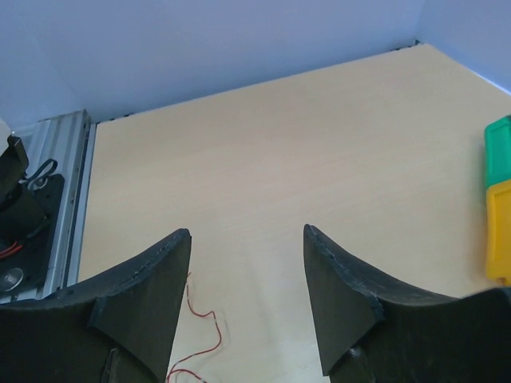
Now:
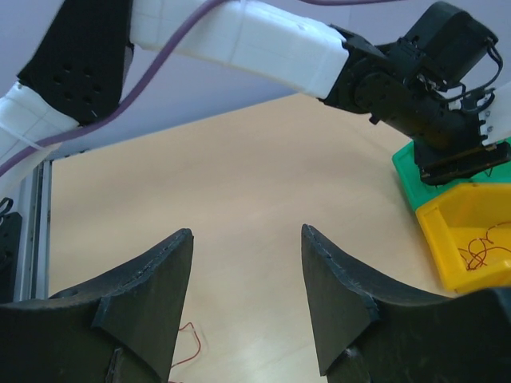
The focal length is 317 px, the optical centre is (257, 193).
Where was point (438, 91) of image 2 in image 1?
moved
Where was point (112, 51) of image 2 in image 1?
moved
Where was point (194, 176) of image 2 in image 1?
[235, 149]
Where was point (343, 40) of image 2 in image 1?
moved
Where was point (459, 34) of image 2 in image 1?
moved
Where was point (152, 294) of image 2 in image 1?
on the gripper
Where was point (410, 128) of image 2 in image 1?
moved
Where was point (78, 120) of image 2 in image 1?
moved
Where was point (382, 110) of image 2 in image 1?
moved
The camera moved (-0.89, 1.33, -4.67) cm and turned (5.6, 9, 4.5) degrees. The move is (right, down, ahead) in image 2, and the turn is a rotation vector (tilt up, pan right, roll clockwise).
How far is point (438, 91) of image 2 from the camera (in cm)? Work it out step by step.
Same point in image 1: it moved, so can't triangulate
Estimated depth ≈ 32.6 cm
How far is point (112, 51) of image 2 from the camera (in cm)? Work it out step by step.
Same point in image 1: it moved, so can't triangulate
Estimated depth ≈ 22.8 cm
